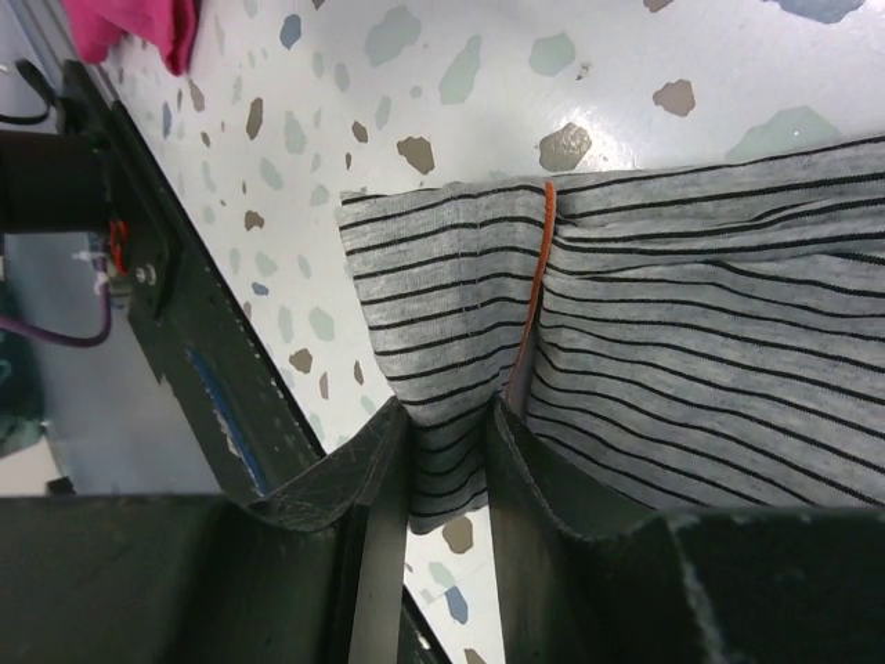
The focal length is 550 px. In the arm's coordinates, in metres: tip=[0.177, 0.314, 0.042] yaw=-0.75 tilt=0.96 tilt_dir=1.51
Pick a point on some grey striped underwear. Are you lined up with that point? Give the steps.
Grey striped underwear: at (708, 360)
Where the gripper would land, going straight down: (515, 383)
Gap right in the image ≈ 0.059 m
Gap up in the image ≈ 0.018 m
Image right, in the arm's axes = (cos(yaw), sin(yaw)) = (cos(-0.75), sin(-0.75)) = (0.732, -0.682)
Image up, in the arm's axes = (-sin(yaw), cos(yaw)) = (0.682, 0.732)
Move = gap right × image right + gap up × image up = 0.059 × (0.732, -0.682) + 0.018 × (0.682, 0.732) = (0.055, -0.027) m
Target = tip + move = (0.177, 0.314) + (0.055, -0.027) = (0.232, 0.287) m
Length of the move = √(0.055² + (-0.027)²) = 0.061 m
Lined up (within 0.02 m)? 0.061 ≥ 0.02, so no
